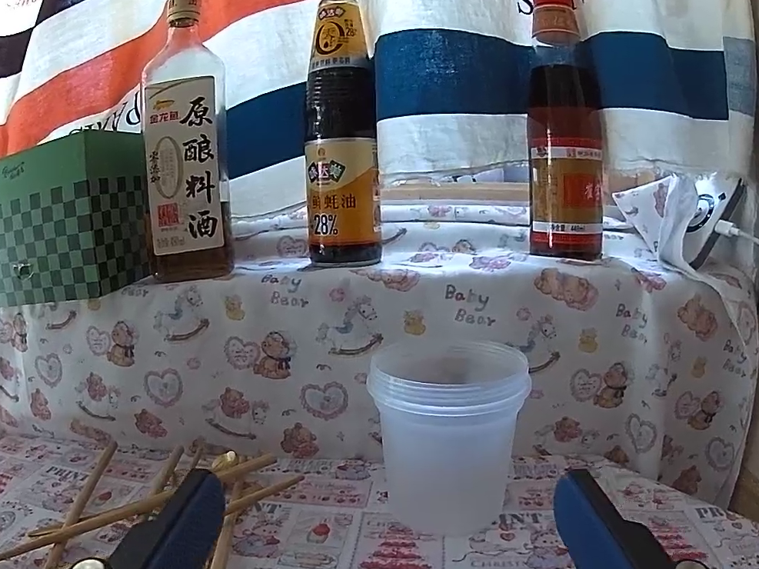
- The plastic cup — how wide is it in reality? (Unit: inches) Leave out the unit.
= 3.0
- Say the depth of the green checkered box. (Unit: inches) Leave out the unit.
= 11.6
